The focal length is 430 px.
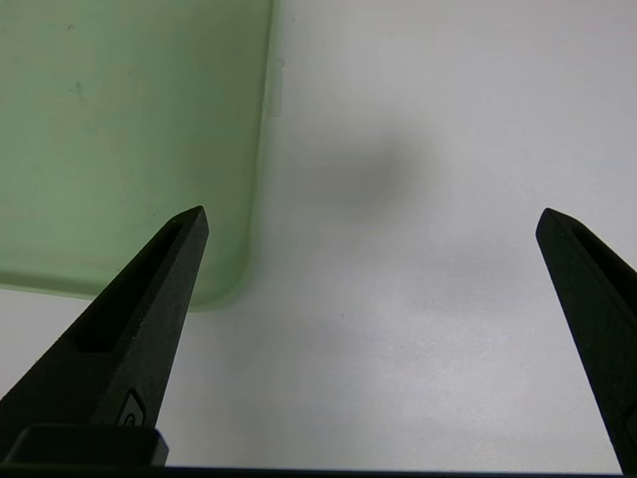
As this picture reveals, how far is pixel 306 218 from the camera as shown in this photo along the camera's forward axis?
244mm

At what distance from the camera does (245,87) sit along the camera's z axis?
244 mm

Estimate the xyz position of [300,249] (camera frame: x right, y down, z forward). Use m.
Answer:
(-0.010, 0.006, 0.244)

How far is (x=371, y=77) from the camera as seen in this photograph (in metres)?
0.24

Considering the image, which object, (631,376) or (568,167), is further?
(568,167)

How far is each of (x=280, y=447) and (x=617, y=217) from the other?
9.07 inches

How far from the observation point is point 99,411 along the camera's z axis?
0.224ft

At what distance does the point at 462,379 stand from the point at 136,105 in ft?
0.79

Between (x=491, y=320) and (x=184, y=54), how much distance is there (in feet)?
0.75

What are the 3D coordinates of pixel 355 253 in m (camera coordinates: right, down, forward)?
(0.021, 0.008, 0.243)

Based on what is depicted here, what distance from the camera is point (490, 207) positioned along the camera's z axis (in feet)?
0.78

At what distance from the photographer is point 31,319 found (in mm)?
254

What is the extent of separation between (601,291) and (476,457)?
190mm

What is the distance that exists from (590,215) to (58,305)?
1.009ft

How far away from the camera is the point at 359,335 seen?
0.797 feet

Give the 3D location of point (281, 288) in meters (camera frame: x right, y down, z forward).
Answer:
(-0.021, 0.028, 0.245)

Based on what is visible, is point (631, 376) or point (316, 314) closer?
point (631, 376)

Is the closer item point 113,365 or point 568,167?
point 113,365

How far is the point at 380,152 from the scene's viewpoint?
0.24 meters

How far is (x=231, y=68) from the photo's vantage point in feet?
0.80

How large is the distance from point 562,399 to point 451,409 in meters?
0.06
